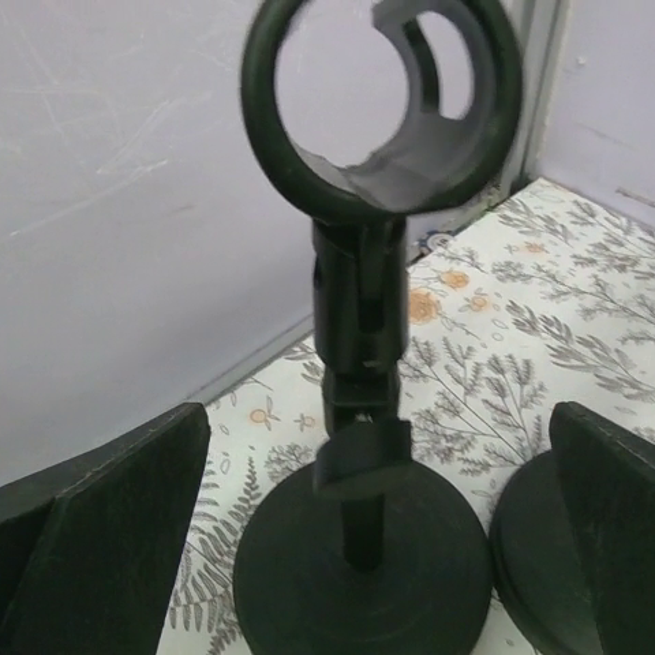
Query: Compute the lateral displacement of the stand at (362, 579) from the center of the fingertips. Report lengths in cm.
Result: Just about 1.0 centimetres to the left.
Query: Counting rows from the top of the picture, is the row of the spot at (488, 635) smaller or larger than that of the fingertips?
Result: The row number is larger for the spot at (488, 635).
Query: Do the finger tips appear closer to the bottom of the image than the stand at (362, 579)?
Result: No.
